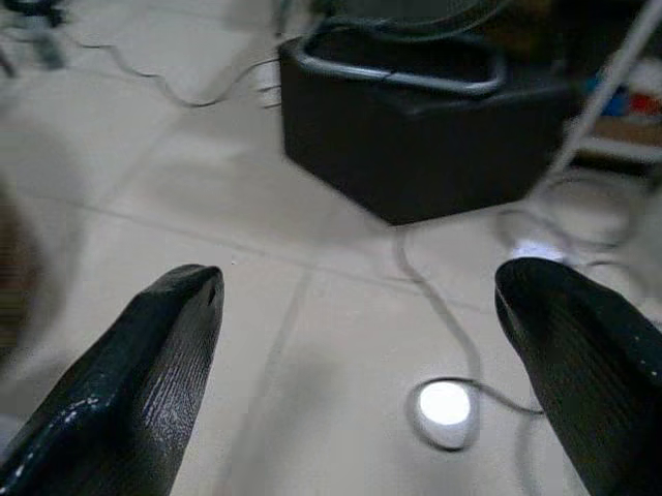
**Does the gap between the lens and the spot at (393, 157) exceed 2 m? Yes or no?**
no

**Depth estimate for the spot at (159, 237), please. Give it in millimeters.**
It's about 967 mm away.

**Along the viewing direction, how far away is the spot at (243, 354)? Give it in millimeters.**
Looks like 803 mm.

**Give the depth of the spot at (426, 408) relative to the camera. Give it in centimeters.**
It's roughly 74.1 cm from the lens.

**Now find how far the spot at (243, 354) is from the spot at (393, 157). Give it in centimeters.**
Close to 48.9 cm.

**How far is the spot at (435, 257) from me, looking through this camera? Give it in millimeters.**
Estimated at 951 mm.

